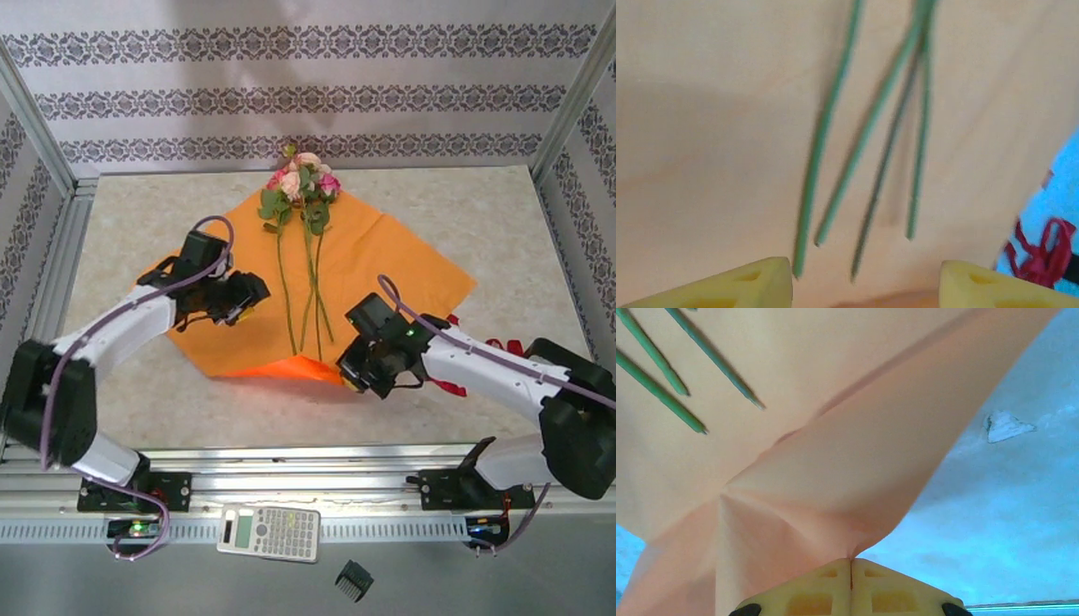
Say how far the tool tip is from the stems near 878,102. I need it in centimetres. 14.9
